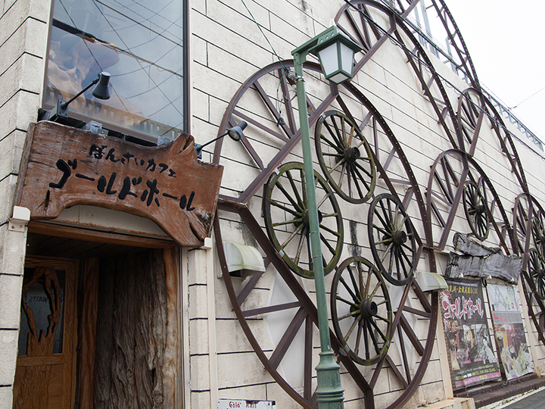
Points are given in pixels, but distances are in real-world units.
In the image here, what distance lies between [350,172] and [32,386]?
584cm

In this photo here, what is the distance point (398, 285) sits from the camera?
810cm

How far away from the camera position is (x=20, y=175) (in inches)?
156

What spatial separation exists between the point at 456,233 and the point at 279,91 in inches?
232

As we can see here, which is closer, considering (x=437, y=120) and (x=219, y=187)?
(x=219, y=187)

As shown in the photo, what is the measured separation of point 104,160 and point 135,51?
179 cm

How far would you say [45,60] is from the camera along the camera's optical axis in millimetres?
4527

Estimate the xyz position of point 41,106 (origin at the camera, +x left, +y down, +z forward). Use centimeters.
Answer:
(229, -97, 438)

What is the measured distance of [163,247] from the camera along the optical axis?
17.3 ft

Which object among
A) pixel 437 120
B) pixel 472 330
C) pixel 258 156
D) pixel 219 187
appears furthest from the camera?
pixel 437 120

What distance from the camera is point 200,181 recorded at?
5.21 m

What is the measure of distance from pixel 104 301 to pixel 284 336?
262 centimetres

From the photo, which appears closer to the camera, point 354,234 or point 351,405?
point 351,405

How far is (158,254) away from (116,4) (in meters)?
3.11

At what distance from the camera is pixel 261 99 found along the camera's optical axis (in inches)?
269

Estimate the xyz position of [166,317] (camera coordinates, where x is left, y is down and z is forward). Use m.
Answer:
(1.22, 1.31, 5.13)

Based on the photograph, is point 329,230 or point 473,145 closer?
point 329,230

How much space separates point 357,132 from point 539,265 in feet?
30.9

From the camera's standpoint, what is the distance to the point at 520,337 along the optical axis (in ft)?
38.3

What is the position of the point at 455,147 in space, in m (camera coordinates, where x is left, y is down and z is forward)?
(-4.95, -1.55, 12.00)

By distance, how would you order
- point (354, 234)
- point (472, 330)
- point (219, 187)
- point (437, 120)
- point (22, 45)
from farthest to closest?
1. point (437, 120)
2. point (472, 330)
3. point (354, 234)
4. point (219, 187)
5. point (22, 45)

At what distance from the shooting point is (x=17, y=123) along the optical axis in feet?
13.6

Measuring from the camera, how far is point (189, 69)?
233 inches
